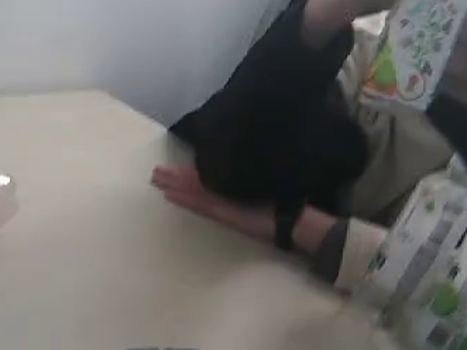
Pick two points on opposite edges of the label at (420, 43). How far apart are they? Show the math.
True size ~ 5.2 cm
Opposite edges: (385, 28), (450, 56)
Size in pixels = sqrt((450 - 385)**2 + (56 - 28)**2) = 71 px
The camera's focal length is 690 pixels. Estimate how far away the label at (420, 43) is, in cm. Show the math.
Distance = focal length * true size / size in pixels = 690 * 5.2 / 71 = 50.5 cm
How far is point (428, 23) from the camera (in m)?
0.498
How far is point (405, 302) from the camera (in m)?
0.724
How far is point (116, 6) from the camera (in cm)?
108.4
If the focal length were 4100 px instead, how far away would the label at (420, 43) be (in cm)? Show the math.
Distance = focal length * true size / size in pixels = 4100 * 5.2 / 71 = 300.3 cm
